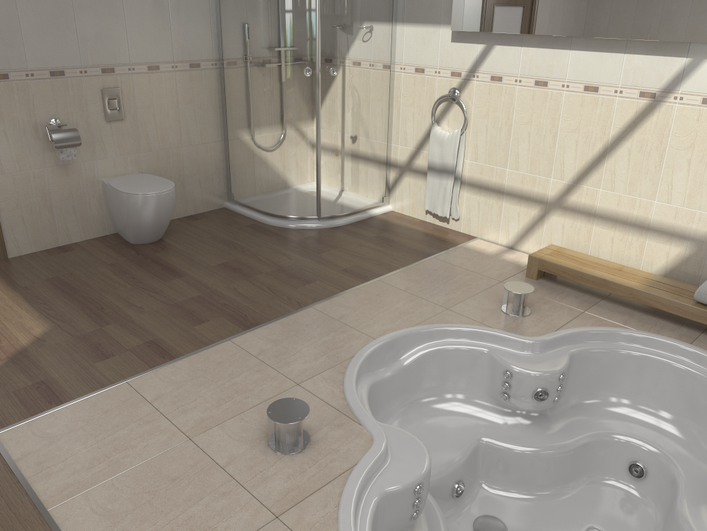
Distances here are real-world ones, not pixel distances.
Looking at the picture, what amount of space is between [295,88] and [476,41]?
1.16m

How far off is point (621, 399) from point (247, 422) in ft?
6.06

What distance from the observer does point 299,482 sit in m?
1.99

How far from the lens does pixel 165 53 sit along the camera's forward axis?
3982 millimetres

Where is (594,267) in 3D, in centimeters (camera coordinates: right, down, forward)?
(132, 1, 334)

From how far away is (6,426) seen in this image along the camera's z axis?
87.8 inches

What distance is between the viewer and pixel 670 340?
2.86 meters

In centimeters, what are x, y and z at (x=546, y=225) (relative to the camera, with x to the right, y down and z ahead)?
(118, -25, 376)

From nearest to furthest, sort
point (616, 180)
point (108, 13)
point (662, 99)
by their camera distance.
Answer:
point (662, 99), point (616, 180), point (108, 13)

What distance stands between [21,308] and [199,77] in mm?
1972

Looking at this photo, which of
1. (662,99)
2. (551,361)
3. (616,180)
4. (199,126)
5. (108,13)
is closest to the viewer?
(551,361)

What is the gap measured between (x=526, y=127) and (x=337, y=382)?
2.07m

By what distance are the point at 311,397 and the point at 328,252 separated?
156 cm

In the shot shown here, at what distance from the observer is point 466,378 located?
2.97 meters

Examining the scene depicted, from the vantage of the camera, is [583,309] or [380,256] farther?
[380,256]

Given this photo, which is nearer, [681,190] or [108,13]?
[681,190]

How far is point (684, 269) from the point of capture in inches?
128

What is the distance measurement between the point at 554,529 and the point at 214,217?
2.99 metres

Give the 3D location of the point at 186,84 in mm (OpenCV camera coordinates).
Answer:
(-1134, -1223, 4146)

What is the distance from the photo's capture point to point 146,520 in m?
1.83

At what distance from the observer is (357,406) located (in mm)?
2347

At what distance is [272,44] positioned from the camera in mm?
3862

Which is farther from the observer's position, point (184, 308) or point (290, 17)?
point (290, 17)
